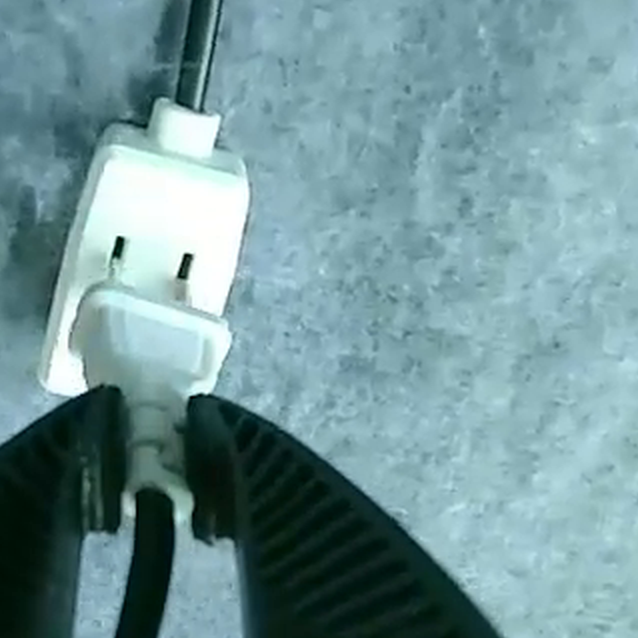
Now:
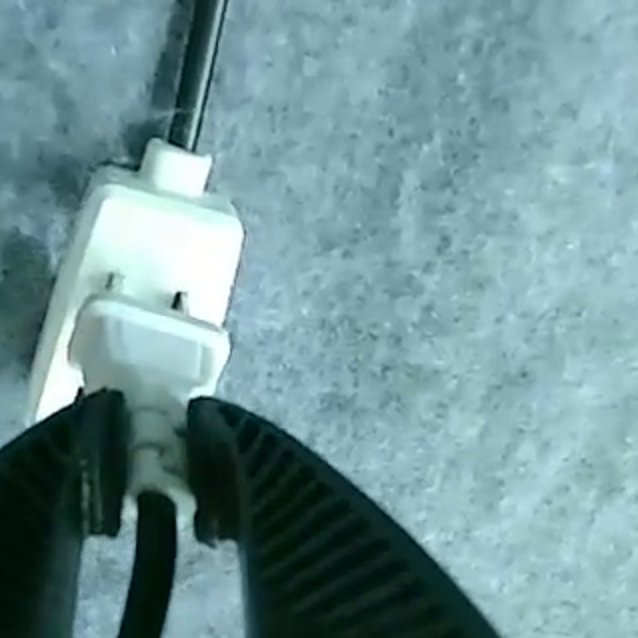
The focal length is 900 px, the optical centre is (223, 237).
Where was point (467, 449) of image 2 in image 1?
[496, 419]
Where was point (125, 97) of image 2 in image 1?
[132, 49]
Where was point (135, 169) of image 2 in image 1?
[142, 126]
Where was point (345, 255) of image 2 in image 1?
[361, 214]
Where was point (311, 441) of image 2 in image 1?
[329, 405]
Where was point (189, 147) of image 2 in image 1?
[195, 106]
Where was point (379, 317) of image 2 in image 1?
[398, 279]
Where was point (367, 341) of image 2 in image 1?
[386, 303]
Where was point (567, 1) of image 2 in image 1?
out of view
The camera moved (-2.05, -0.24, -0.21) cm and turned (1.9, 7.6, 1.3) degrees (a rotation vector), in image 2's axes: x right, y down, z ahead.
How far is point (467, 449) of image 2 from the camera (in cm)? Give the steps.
Match in image 1: (496, 419)
Lens distortion: small
With the camera's turn undone = (496, 419) rotated by (-1.9, -7.6, -1.3) degrees = (376, 439)
Disparity in x = 376 - 467 = -91 px
Pixels from centre = 376 - 223 = 153 px
Depth = (focal length * move right - pixels from centre * move ahead) / disparity = (900 * (-2.05) - 153 * (-0.21)) / (-91) = (-1845 - (-32.13)) / (-91) = -1812.87 / (-91) = 19.9 cm
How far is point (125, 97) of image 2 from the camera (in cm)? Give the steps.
Match in image 1: (132, 49)
Lens distortion: small
With the camera's turn undone = (132, 49) rotated by (-1.9, -7.6, -1.3) degrees = (6, 80)
Disparity in x = 6 - 125 = -119 px
Pixels from centre = 6 - 223 = -217 px
Depth = (focal length * move right - pixels from centre * move ahead) / disparity = (900 * (-2.05) - (-217) * (-0.21)) / (-119) = (-1845 - 45.57) / (-119) = -1890.57 / (-119) = 15.9 cm
